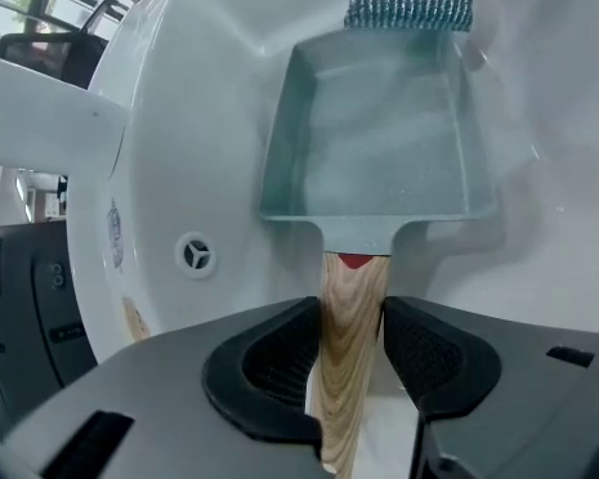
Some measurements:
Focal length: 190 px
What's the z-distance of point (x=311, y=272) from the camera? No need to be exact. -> 0.17 m
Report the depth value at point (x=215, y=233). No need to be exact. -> 0.13 m
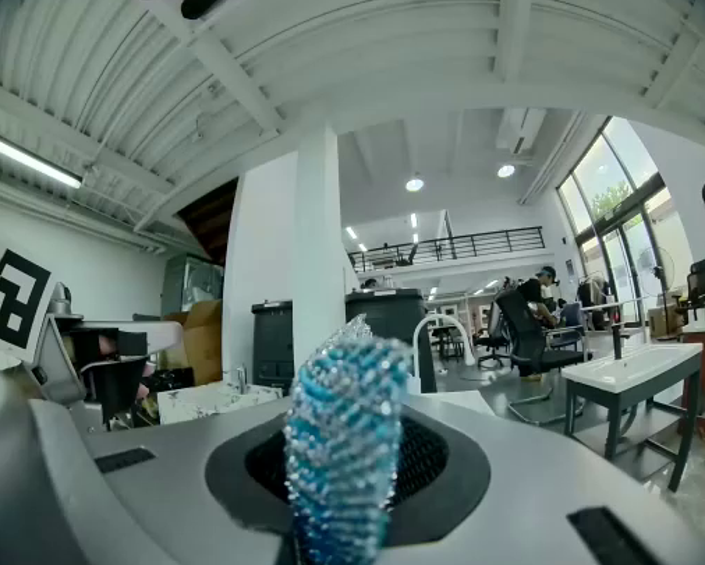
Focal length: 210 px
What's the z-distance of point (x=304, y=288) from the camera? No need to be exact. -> 1.09 m
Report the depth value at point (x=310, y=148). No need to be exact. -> 1.32 m
